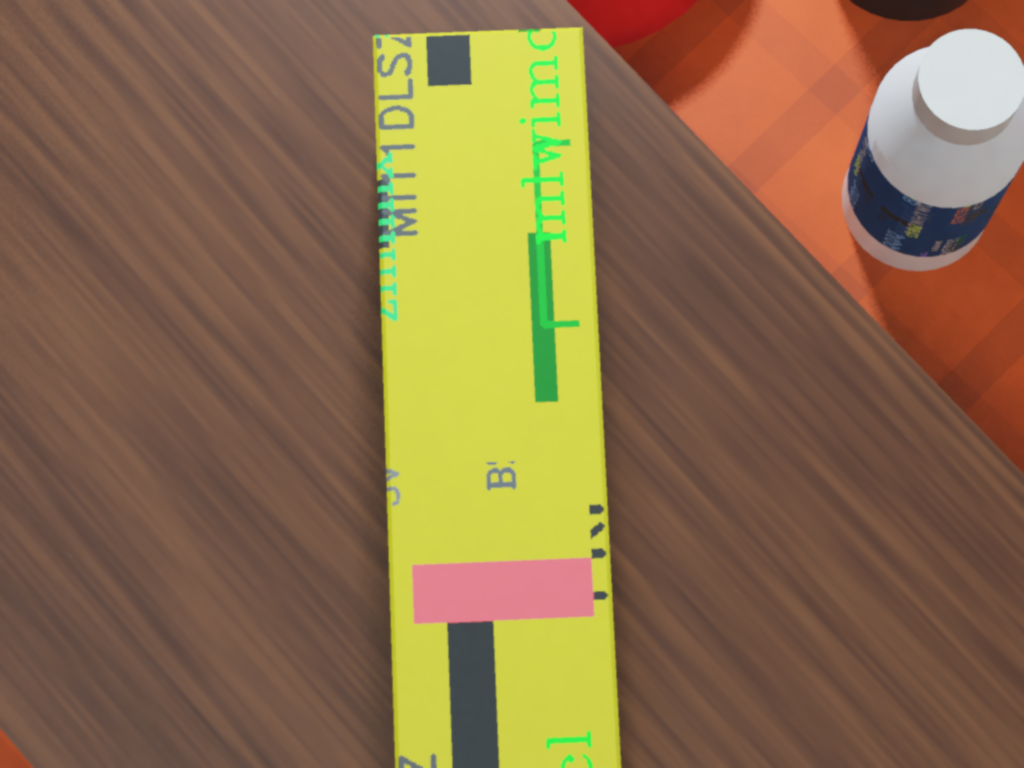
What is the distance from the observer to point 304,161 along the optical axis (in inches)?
22.98

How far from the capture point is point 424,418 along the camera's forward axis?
0.529m

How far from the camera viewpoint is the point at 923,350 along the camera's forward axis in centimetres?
83.1

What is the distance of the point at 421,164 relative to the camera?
54.2 cm

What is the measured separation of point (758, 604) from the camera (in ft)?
1.833

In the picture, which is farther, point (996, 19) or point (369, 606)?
point (996, 19)

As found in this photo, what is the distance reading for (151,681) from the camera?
554mm

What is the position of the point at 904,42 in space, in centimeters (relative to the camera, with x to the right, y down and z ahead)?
(12.7, -11.1, 85.7)

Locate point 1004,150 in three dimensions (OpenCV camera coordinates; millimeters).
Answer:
(141, -67, 758)

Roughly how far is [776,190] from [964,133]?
4.43 inches

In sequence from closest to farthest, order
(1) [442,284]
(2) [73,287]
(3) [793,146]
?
(1) [442,284] < (2) [73,287] < (3) [793,146]

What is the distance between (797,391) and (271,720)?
0.435ft

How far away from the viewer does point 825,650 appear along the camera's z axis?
556 millimetres

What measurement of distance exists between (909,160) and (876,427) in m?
0.211

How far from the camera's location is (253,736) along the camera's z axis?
552mm

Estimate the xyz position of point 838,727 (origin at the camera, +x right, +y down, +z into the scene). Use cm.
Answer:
(6.8, 7.2, 55.2)

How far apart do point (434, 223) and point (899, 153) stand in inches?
10.26

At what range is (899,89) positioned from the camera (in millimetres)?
762

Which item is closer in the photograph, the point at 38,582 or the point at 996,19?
the point at 38,582

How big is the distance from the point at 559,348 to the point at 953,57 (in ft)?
0.831

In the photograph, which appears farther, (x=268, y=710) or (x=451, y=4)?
(x=451, y=4)

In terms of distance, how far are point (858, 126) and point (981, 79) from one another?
111 millimetres

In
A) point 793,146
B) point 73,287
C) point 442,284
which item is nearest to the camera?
point 442,284
